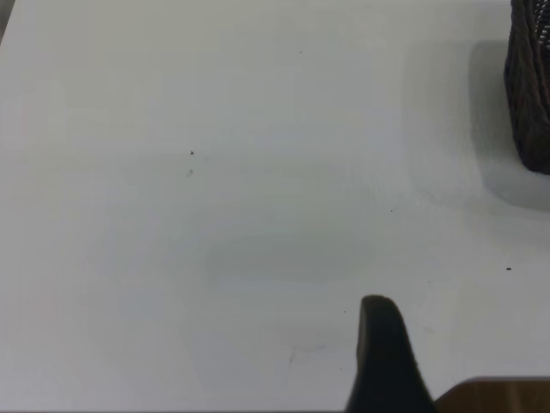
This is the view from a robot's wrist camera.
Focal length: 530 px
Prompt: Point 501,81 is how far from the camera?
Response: Approx. 54.3 cm.

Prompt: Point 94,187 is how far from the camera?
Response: Approx. 49.1 cm.

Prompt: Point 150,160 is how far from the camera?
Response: Approx. 50.4 cm.

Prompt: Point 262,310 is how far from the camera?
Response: Approx. 43.4 cm.

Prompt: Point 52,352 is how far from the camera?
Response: Approx. 42.1 cm.

